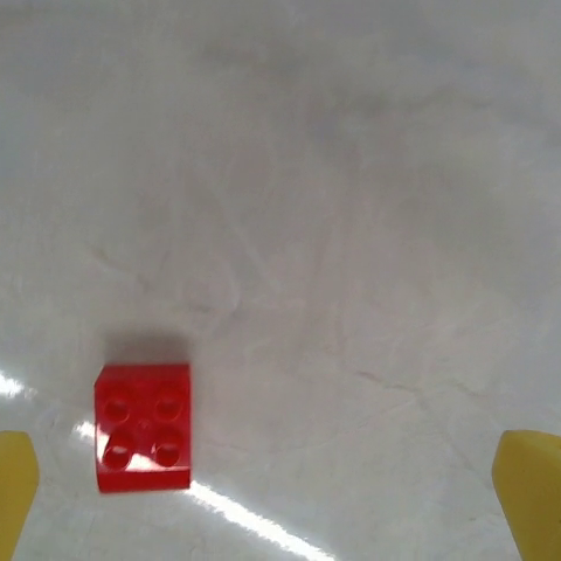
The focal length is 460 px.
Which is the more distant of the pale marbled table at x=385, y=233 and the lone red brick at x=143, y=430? pale marbled table
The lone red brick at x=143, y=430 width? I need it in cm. 3.1
